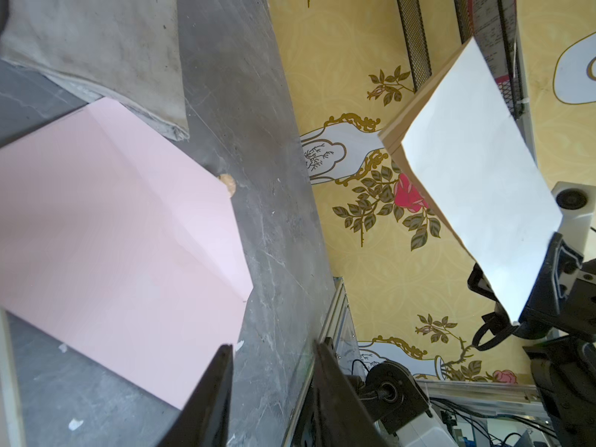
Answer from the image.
The left/right gap between the gripper fingers and the pink envelope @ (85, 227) measures 113 millimetres to the left.
The approach depth from the fingertips to the pink envelope is about 71 millimetres.
In the end effector frame, the vertical misalignment between the approach axis and the pink envelope is 14 millimetres up.
